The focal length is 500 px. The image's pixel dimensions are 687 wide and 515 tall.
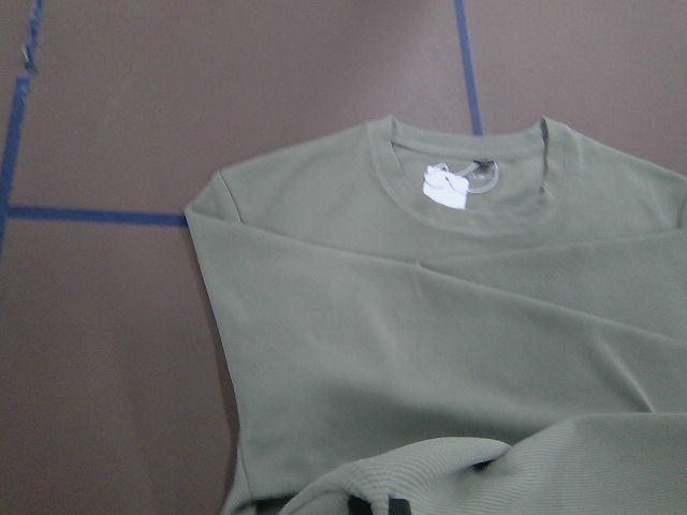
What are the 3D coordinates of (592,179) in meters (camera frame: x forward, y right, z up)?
(0.473, 0.235, 0.077)

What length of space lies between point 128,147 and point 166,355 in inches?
6.68

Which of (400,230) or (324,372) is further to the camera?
(400,230)

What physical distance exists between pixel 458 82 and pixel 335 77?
12.8cm

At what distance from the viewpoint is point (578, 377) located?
0.40 metres

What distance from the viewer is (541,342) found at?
0.40 m

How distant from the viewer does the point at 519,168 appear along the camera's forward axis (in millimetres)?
465

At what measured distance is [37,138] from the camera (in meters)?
0.38

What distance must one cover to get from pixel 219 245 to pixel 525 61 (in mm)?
381

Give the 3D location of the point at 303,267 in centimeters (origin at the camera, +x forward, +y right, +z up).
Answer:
(38.8, -3.2, -0.6)

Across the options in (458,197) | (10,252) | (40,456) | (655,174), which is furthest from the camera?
(655,174)

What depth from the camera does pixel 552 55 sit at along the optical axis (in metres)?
0.54

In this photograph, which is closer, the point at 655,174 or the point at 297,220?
the point at 297,220

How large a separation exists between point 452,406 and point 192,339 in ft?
0.64

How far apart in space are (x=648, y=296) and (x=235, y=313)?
356 mm

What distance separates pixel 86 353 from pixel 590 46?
589 millimetres

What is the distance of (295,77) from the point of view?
0.45 m

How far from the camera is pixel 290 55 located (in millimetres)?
460

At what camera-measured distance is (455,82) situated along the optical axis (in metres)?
0.50

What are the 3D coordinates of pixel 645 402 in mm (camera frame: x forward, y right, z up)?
(402, 244, -115)

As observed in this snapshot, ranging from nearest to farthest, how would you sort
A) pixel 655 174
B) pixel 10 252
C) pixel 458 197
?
pixel 10 252 → pixel 458 197 → pixel 655 174

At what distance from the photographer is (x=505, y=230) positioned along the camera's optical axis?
0.44 meters

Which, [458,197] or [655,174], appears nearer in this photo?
[458,197]
